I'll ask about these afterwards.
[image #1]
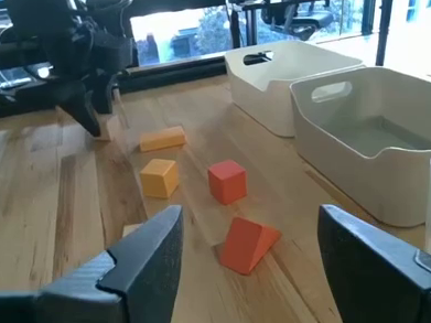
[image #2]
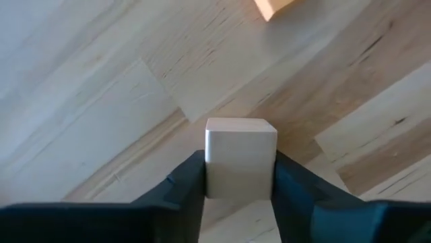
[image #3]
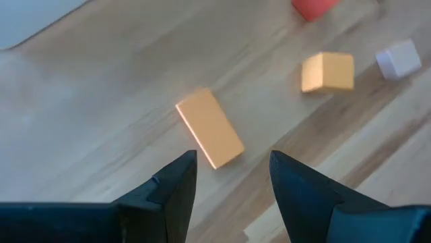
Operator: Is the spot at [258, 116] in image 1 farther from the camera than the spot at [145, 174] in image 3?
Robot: Yes
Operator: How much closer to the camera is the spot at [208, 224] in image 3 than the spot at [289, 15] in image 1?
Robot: 306 cm
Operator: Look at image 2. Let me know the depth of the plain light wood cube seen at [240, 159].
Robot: Roughly 9 cm
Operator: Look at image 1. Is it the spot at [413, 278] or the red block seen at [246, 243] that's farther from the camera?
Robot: The red block seen at [246, 243]
